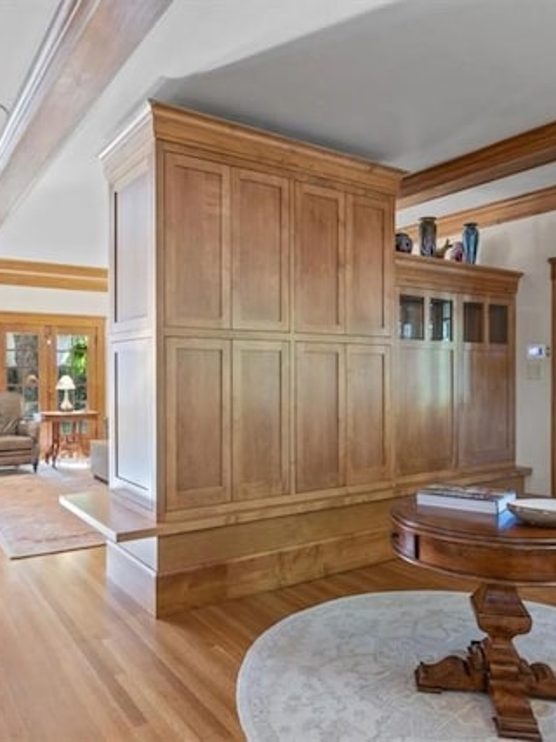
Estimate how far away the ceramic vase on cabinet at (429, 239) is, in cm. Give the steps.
Endpoints: (428, 216), (428, 256)
Physical size ≈ 31.4 cm
Apparent size = 256 - 216 = 40 px
Focal length ≈ 570 px
Distance = focal length * physical size / apparent size = 570 * 31.4 / 40 = 447.4 cm
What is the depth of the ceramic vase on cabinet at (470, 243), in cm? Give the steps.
Endpoints: (470, 222), (470, 264)
Physical size ≈ 34.8 cm
Apparent size = 264 - 222 = 42 px
Distance = focal length * physical size / apparent size = 570 * 34.8 / 42 = 472.3 cm
